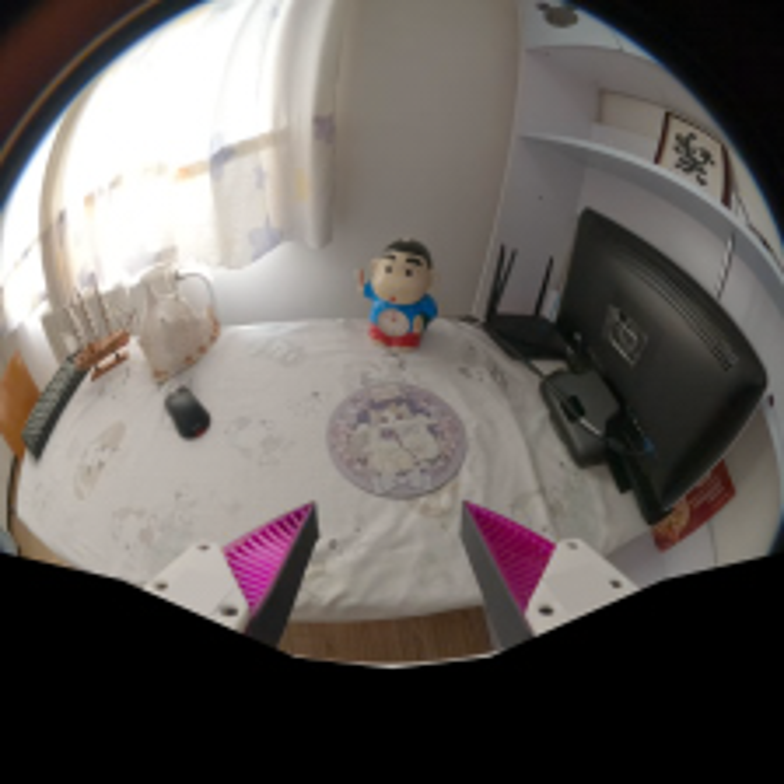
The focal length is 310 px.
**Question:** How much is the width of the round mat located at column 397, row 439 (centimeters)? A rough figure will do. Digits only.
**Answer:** 22

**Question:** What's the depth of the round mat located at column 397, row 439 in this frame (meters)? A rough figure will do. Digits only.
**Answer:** 0.49

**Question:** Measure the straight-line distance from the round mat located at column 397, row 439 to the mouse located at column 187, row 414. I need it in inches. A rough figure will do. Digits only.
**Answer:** 14

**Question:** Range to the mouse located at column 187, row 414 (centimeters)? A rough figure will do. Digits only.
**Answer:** 44

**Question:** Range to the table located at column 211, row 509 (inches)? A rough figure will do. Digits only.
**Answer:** 14

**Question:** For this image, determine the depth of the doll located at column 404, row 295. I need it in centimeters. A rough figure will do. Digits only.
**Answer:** 53

